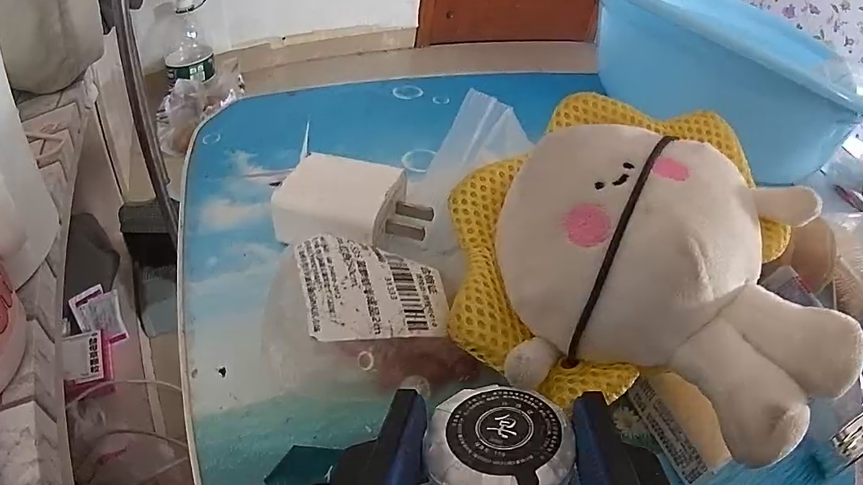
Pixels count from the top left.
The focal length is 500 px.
(1) Compared to 6.2 cm, is the black label seen at <499, 429> wider? Reply YES or NO.
Solution: NO
(2) For the white charger seen at <342, 197> and the black label seen at <499, 429>, whose distance to the camera is larger?
Solution: white charger
(3) Estimate how far from the lens the beige plush toy seen at <629, 234> is. Use centimeters. Roughly is fine.
Solution: 13
